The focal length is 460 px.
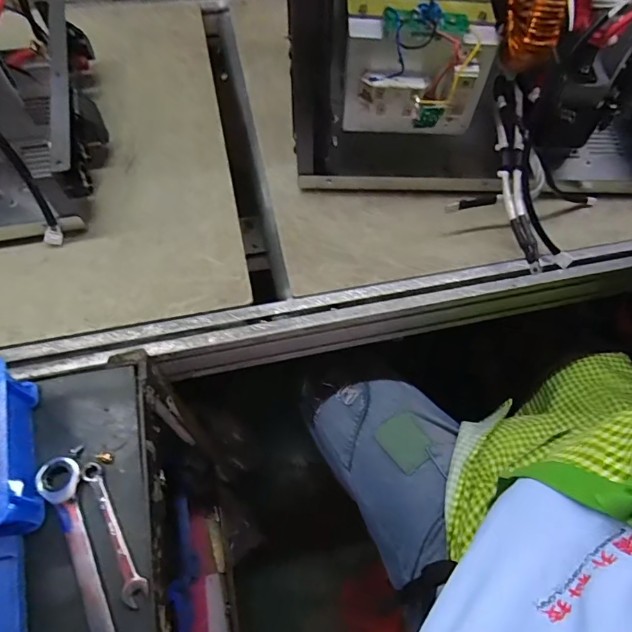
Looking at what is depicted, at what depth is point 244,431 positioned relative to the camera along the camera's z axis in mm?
1128

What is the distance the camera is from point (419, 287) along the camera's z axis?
1.843ft

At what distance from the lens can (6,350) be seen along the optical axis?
0.519m

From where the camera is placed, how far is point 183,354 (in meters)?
0.525

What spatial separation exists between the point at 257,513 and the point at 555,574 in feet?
3.088

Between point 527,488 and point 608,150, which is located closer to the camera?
point 527,488

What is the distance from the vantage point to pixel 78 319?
1.757 feet

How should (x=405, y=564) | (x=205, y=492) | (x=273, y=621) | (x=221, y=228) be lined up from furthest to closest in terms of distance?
(x=273, y=621) > (x=205, y=492) > (x=221, y=228) > (x=405, y=564)

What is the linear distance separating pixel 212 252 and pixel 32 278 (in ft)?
0.657

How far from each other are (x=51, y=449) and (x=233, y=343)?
0.198m

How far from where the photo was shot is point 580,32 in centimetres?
49.5

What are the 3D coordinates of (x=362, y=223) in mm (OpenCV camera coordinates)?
(63, -119, 610)

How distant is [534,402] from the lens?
73.8 cm

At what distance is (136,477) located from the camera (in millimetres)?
443

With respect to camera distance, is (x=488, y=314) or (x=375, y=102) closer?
(x=375, y=102)

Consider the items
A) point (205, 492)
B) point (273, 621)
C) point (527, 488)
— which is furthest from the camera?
point (273, 621)

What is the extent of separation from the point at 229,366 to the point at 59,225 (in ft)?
0.832

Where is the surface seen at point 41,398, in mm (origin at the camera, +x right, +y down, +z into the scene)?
(-270, 83, 481)

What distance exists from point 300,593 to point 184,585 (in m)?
0.380

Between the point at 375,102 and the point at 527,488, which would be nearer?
the point at 527,488

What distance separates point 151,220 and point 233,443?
655mm

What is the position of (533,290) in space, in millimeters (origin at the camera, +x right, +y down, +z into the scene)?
(278, -32, 574)

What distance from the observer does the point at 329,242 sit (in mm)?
593
